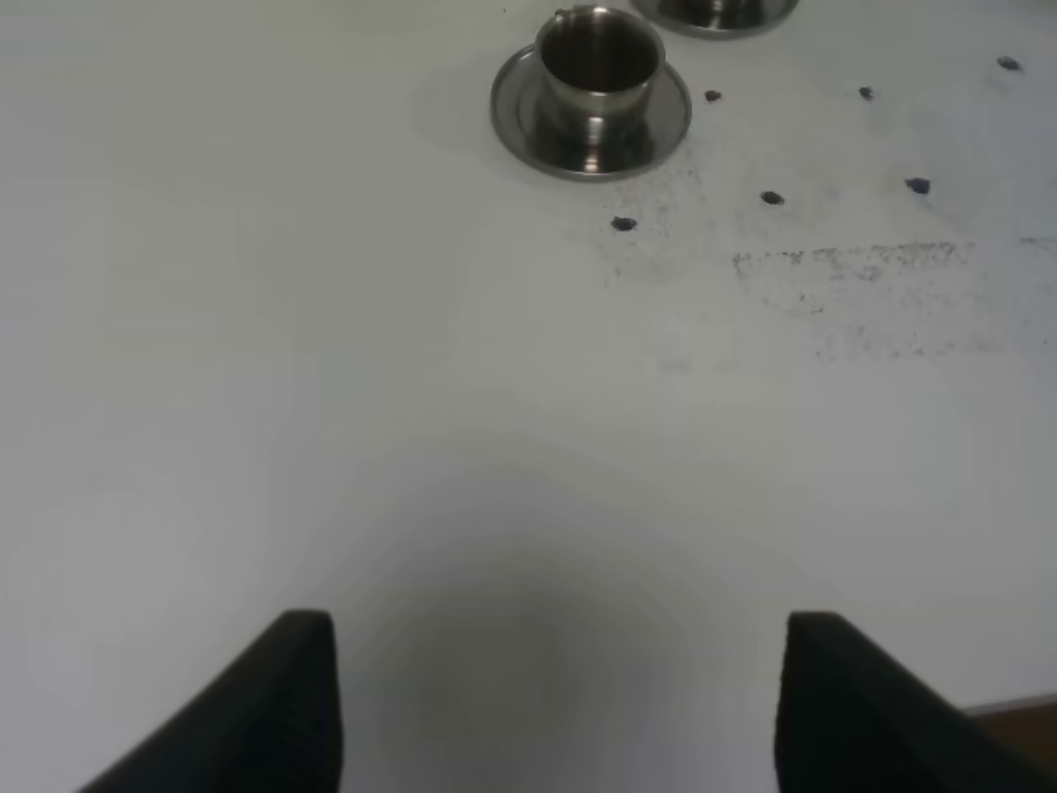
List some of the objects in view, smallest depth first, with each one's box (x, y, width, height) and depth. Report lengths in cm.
metal cup: [535, 5, 131, 140], 45.6 cm
metal saucer: [491, 45, 201, 137], 46.7 cm

